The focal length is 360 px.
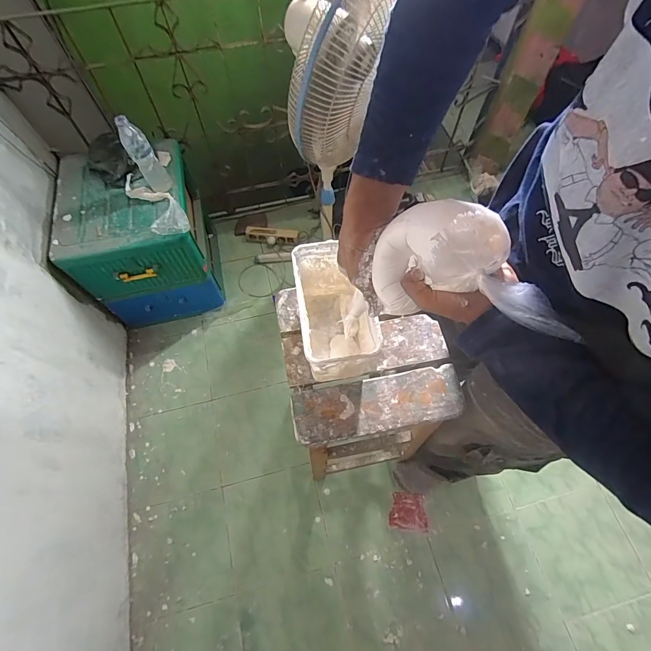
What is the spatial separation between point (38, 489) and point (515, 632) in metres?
1.318

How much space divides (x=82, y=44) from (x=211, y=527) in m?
1.417

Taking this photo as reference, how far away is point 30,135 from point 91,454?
3.131 ft

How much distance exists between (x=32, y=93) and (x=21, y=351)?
73.5 cm

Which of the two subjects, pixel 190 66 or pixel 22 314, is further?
pixel 190 66

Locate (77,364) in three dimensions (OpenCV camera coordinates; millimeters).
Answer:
(-739, 117, 1059)

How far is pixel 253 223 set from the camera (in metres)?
1.624

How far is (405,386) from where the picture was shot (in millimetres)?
612

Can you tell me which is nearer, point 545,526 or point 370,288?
point 370,288

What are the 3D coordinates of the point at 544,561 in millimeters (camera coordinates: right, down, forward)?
(671, 723, 1090)

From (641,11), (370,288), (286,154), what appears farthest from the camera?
(286,154)

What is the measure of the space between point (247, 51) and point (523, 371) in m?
1.222

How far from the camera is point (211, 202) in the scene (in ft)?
5.048

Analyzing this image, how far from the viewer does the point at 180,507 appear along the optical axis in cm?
114.7

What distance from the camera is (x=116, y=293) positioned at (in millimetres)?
1187

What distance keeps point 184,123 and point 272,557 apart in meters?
1.462

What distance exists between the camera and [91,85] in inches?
40.47

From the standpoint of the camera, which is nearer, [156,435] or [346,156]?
[346,156]

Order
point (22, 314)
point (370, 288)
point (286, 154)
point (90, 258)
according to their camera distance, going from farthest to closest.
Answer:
1. point (286, 154)
2. point (90, 258)
3. point (22, 314)
4. point (370, 288)

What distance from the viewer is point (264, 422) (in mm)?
1251

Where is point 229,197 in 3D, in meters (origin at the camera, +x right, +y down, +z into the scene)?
(-0.419, -0.556, 1.551)

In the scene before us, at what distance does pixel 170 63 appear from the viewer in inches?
40.63

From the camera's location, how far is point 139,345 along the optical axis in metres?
1.366
